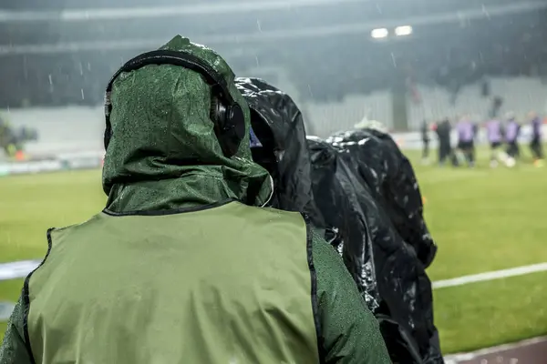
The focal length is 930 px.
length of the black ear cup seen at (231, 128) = 0.08 m
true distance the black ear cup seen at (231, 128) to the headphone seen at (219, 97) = 0.06 m
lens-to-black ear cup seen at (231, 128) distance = 1.50 m
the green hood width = 0.24 m
